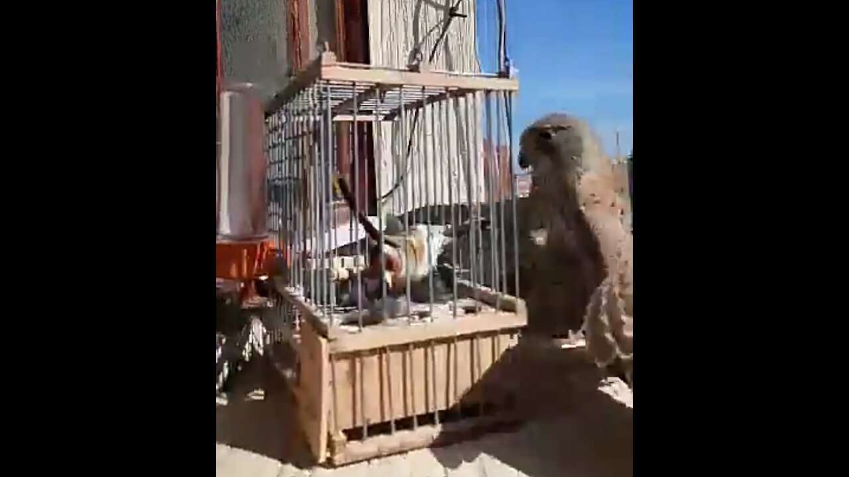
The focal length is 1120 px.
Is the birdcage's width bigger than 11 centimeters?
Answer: Yes
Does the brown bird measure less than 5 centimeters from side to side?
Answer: No
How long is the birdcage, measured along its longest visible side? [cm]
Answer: Approximately 34.4 centimeters
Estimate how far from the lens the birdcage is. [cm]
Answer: Approximately 98.0 centimeters
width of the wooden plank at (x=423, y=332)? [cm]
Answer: Approximately 1.5 centimeters
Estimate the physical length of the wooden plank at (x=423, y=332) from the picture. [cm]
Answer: Approximately 16.8 centimeters
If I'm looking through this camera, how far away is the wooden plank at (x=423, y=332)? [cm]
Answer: Approximately 95.0 centimeters
